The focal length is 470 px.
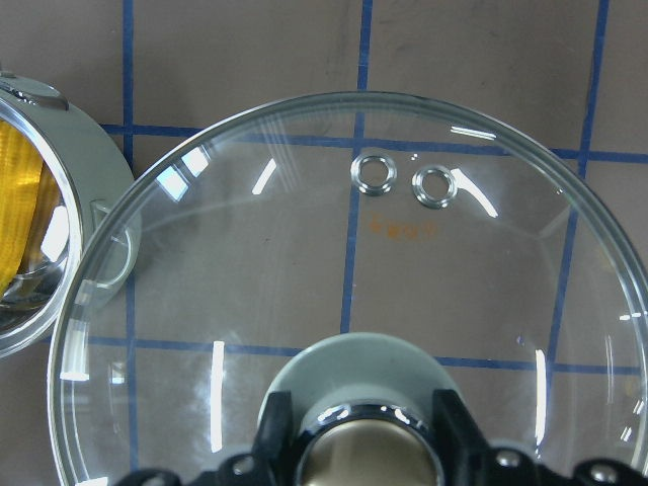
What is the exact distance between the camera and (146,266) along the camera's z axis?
0.682 ft

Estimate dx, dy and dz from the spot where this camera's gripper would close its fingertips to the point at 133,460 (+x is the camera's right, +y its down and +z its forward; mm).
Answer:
(-98, 38, 48)

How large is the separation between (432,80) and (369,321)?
261 mm

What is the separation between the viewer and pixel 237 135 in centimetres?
18.3

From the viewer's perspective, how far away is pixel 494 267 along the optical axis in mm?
474

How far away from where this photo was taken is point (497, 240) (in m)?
0.447

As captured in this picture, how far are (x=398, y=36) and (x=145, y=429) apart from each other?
41.9 cm

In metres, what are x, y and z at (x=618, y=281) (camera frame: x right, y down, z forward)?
(0.112, 0.016, 0.182)

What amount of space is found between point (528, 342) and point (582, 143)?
0.710ft

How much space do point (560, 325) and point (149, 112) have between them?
1.513 feet

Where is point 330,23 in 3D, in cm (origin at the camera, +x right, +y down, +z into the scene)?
(0.0, -21.8, 47.2)

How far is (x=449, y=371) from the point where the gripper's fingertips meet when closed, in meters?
0.382

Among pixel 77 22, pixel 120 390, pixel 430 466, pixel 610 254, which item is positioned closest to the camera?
pixel 430 466

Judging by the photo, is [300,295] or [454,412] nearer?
[454,412]

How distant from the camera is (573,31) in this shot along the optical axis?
470 millimetres

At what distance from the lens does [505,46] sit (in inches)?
18.64

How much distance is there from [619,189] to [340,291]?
0.316 m

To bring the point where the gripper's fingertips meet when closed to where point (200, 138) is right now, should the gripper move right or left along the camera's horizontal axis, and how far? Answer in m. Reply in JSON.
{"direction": "left", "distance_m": 0.059}

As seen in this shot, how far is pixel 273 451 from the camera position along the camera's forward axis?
0.388 feet

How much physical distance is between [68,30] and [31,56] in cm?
4.7

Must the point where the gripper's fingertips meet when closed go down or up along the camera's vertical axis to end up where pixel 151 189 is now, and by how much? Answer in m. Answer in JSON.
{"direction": "up", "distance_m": 0.079}

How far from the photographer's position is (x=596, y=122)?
1.593 ft

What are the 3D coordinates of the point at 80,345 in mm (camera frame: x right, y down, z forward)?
(-101, 43, 188)

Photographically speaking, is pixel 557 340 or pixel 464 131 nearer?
pixel 464 131

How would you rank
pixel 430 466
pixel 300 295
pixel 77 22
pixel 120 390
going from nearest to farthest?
pixel 430 466, pixel 120 390, pixel 300 295, pixel 77 22

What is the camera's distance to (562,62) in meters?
0.476
